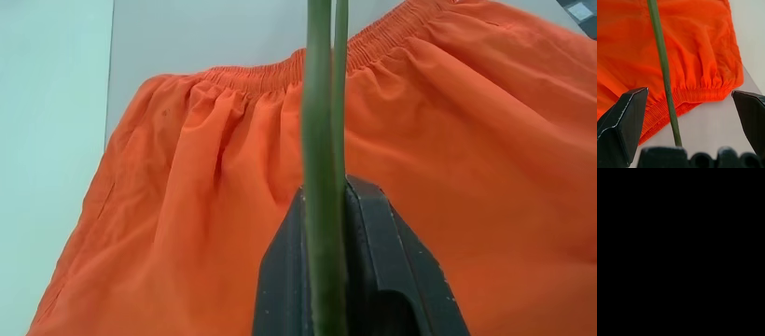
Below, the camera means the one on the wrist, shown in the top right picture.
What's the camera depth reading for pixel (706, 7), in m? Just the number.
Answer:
0.338
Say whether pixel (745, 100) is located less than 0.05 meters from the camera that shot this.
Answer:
no
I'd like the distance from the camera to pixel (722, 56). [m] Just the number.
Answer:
0.308
